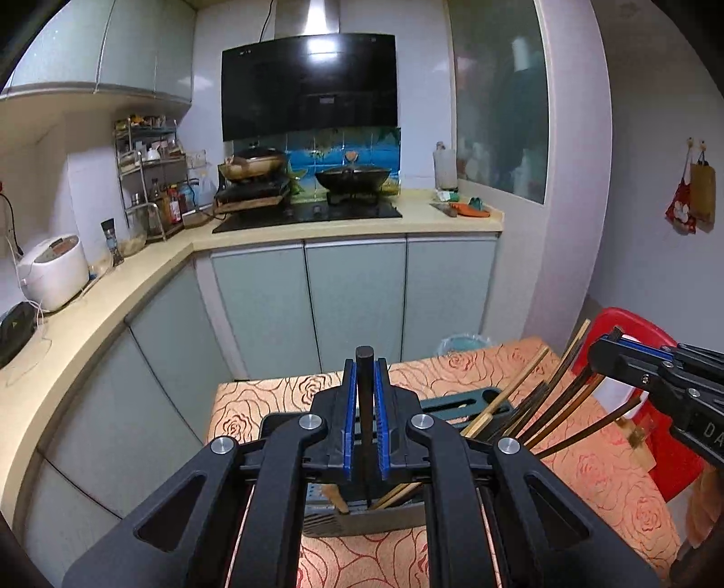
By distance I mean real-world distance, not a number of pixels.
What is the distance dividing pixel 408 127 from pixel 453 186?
0.391m

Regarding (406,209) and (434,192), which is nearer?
(406,209)

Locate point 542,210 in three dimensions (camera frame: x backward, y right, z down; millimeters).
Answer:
(-710, 568, -281)

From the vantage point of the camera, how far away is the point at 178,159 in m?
1.054

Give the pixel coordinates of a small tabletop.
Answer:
[588, 457]

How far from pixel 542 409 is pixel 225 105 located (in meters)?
1.586

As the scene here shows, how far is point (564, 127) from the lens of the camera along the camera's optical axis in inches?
21.05

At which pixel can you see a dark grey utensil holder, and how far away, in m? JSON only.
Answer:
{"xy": [362, 520], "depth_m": 0.188}

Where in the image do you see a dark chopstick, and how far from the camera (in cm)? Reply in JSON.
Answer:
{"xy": [364, 362], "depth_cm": 11.2}

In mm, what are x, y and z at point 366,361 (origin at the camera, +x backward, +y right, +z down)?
(-112, 2, 25)

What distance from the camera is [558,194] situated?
64.2 cm

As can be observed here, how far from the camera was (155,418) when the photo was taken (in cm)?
57.9

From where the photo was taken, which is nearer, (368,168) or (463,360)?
(463,360)

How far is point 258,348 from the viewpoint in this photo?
1.157 m

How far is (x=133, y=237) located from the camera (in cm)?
84.9

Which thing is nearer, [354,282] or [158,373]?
[158,373]

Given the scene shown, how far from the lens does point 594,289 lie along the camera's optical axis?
1.691 meters

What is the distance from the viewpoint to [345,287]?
3.427ft

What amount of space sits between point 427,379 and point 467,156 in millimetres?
1191

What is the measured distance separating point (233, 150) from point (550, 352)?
61.71 inches
